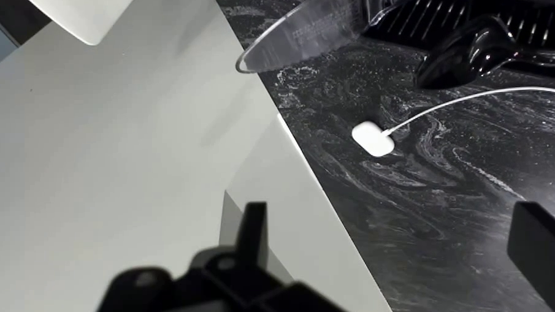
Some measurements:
greater camera distance (the dark marbled counter seen at 427,241, the small white plug seen at 374,139) ... The dark marbled counter.
estimated 3D distance, the point at 170,81 to the point at 244,92 ... 23.0 centimetres.
estimated depth of the point at 74,197 ... 82.8 centimetres.
the small white plug seen at 374,139–the point at 271,124 distance ... 17.9 centimetres.
